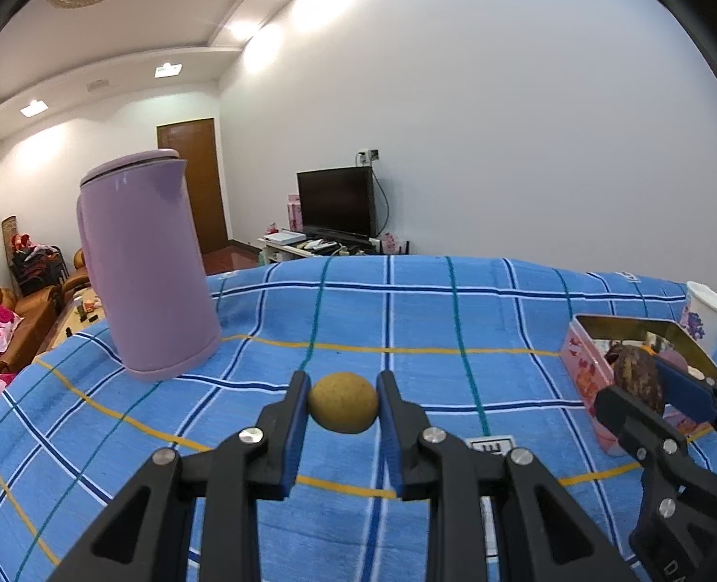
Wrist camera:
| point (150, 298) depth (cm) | 23 |
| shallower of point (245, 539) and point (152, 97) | point (245, 539) |
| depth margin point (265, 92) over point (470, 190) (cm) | 107 |
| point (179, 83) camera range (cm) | 292 |
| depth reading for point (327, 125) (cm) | 195 |
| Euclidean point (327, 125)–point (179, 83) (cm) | 317 |
